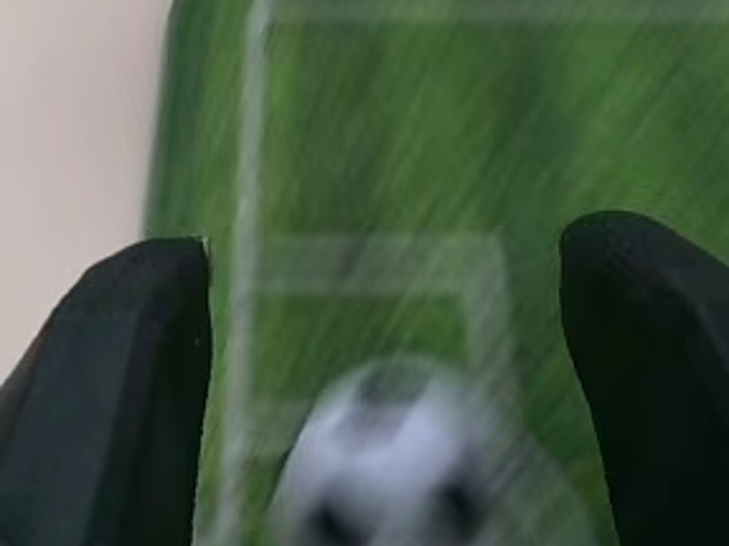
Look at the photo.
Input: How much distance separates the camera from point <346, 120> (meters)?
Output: Approx. 0.147m
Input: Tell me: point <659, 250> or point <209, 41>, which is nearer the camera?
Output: Point <659, 250>
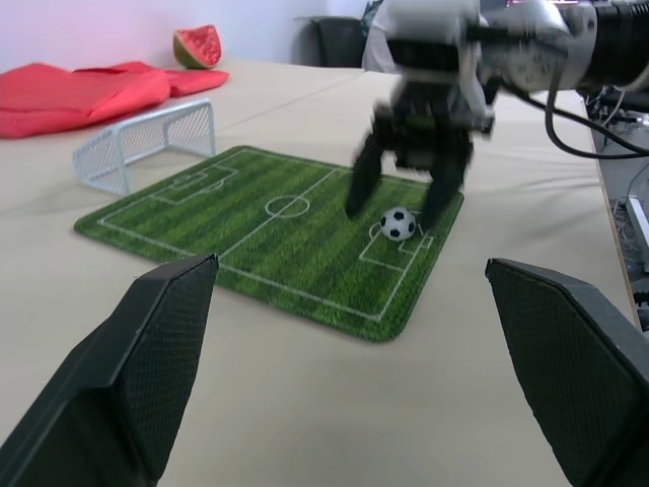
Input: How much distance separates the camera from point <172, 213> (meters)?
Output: Approx. 0.290m
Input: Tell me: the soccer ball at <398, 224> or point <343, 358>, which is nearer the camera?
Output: Point <343, 358>
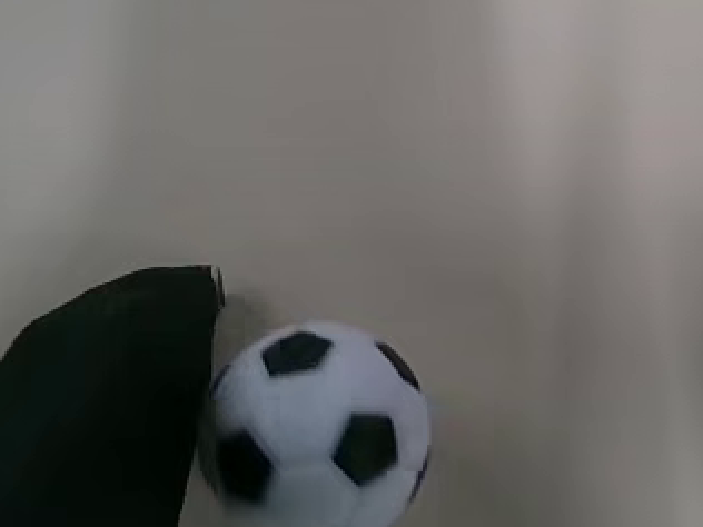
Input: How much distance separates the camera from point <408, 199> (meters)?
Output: Approx. 0.112m
